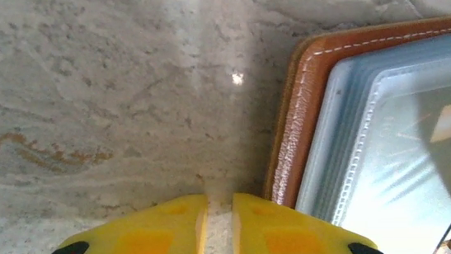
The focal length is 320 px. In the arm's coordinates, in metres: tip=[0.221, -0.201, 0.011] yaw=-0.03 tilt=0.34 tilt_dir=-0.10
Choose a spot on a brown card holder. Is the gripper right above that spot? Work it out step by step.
Brown card holder: pixel (317, 55)
Spot straight below the gripper: (216, 207)
Offset right in the image ≈ 0.019 m
Offset up in the image ≈ 0.049 m
Image right, in the arm's axes = (cos(yaw), sin(yaw)) = (cos(-0.03), sin(-0.03)) = (1.000, -0.030)
Image up, in the arm's axes = (-sin(yaw), cos(yaw)) = (0.030, 1.000)
Move = offset right · image right + offset up · image up = 0.019 · (1.000, -0.030) + 0.049 · (0.030, 1.000) = (0.020, 0.048) m
New position = tip + move = (0.221, -0.201) + (0.020, 0.048) = (0.241, -0.153) m
Distance to move = √(0.020² + 0.048²) = 0.052 m
Lined up (within 0.02 m)? 0.052 ≥ 0.02, so no
